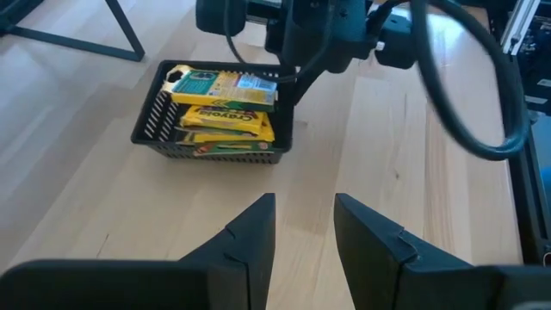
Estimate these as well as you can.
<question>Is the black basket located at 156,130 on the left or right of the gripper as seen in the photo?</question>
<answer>left</answer>
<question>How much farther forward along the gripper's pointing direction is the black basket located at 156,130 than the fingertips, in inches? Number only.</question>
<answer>7.2</answer>
